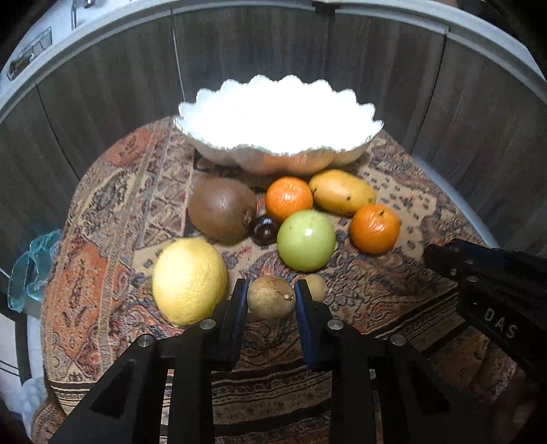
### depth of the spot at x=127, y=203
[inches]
approximately 8.7 in

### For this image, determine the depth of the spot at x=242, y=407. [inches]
approximately 4.2 in

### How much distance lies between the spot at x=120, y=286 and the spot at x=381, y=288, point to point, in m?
approximately 0.241 m

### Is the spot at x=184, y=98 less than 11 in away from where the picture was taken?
no

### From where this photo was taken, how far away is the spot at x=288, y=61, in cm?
approximately 46.8 cm

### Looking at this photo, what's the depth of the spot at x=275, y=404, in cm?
approximately 10.9 cm

